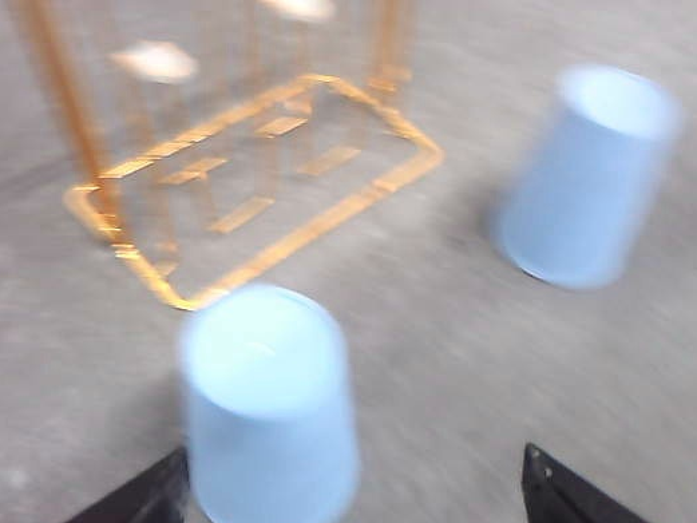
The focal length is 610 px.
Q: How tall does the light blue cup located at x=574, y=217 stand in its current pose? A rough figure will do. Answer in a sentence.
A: It stands 11 cm high.
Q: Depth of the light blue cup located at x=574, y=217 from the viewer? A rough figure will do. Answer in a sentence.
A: It's about 36 cm away.
